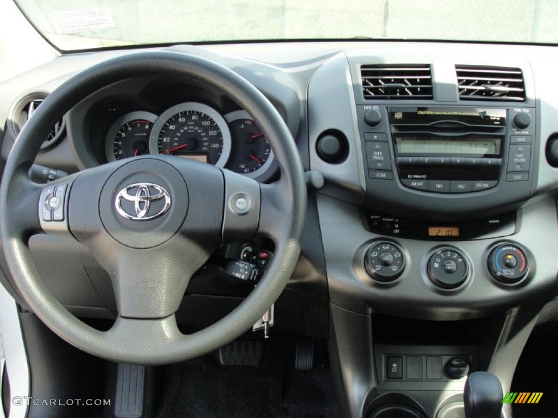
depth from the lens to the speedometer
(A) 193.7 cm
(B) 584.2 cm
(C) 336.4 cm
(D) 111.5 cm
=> (D)
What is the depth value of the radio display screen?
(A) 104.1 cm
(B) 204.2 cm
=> (A)
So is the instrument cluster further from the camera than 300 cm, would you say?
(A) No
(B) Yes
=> (A)
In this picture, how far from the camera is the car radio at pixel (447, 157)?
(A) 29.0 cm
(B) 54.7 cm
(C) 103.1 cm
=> (C)
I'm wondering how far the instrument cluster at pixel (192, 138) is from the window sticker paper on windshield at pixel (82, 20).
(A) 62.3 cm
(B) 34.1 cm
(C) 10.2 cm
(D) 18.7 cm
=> (B)
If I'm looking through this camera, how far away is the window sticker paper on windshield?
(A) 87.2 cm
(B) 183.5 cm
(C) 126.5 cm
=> (C)
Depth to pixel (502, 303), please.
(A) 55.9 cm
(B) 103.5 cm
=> (B)
